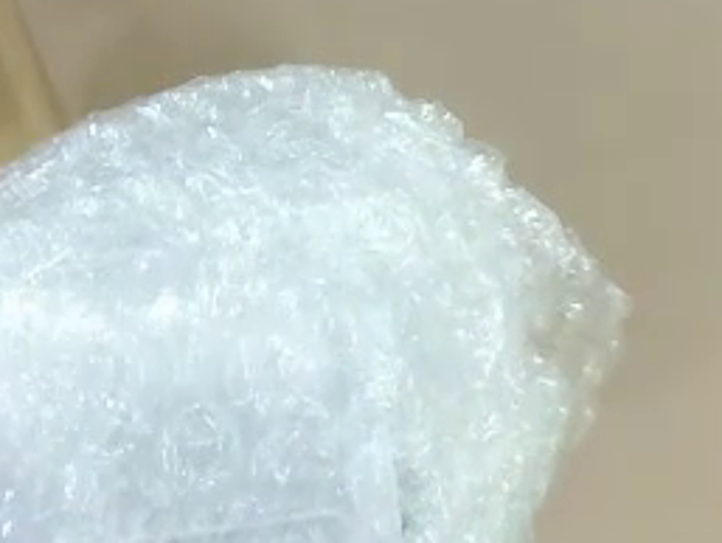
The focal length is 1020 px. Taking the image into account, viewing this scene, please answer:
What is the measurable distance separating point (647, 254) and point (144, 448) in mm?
405

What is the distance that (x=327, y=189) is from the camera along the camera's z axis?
109mm

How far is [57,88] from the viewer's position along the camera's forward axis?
1.399 ft

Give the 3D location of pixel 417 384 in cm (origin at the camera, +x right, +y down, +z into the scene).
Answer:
(0.6, 1.2, 10.8)

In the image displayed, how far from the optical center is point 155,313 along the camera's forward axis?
0.334 feet

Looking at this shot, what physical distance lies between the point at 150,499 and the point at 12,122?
1.166ft

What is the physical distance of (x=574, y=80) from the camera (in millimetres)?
457

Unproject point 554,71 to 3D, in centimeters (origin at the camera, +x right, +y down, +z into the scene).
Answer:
(9.0, -9.0, 45.5)

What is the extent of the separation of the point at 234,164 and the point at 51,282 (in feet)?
0.078

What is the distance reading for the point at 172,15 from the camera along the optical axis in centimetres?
42.9

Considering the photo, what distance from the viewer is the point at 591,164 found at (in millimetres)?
464

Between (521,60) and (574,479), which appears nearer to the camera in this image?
(521,60)

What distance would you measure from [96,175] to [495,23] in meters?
0.363

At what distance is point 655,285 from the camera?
1.566ft

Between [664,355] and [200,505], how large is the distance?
0.415 meters

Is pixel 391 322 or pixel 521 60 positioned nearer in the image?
pixel 391 322

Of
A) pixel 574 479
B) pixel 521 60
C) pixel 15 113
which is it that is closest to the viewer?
pixel 15 113

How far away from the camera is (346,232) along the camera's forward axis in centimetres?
10.7

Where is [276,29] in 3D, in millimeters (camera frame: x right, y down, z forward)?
(-35, -105, 435)

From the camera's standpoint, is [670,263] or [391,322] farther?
[670,263]

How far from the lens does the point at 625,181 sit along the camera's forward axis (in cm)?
46.7

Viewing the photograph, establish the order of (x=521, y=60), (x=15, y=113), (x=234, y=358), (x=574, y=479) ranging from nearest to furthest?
(x=234, y=358) < (x=15, y=113) < (x=521, y=60) < (x=574, y=479)
